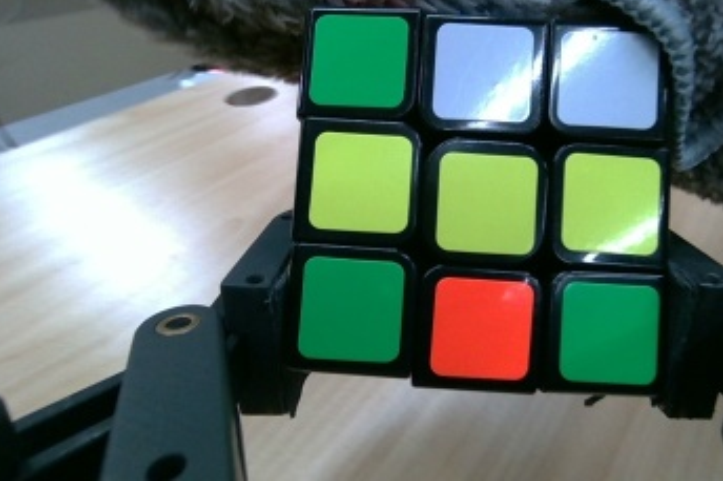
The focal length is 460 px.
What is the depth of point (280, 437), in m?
0.169
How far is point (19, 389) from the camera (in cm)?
19.1
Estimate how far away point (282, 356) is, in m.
0.076
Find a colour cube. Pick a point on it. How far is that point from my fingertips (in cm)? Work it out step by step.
Where the fingertips would meet: at (452, 236), depth ~ 11.2 cm
Colour cube: at (482, 229), depth ~ 7.6 cm
Ahead = object depth - fingertip depth = 7.6 - 11.2 = -3.6 cm
Right of the fingertips ~ 0.2 cm
Down from the fingertips ~ -0.2 cm
Straight-line distance = sqrt(ahead**2 + right**2 + down**2) = sqrt((-3.6)**2 + 0.2**2 + (-0.2)**2) = 3.6 cm
